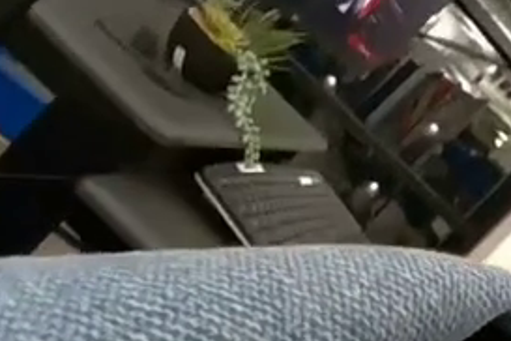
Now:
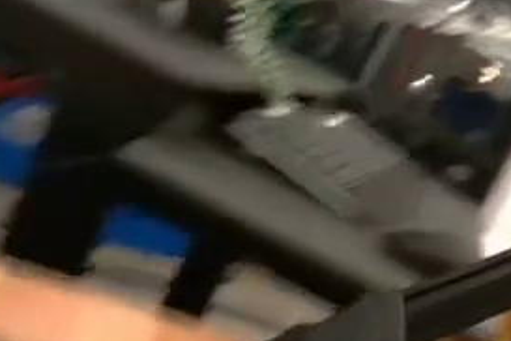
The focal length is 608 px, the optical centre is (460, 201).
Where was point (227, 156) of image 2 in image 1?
[182, 201]
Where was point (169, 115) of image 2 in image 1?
[143, 156]
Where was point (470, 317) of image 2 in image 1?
out of view
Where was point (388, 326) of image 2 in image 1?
on the gripper
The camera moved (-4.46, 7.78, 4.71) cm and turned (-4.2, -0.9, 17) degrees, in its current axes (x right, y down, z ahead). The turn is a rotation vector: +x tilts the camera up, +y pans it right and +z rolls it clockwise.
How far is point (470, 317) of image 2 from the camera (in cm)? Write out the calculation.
Same point in image 1: out of view, so can't triangulate
Depth ≈ 25.1 cm
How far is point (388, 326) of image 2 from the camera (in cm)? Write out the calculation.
Same point in image 1: it moves with the camera, so can't triangulate
Depth ≈ 9.0 cm
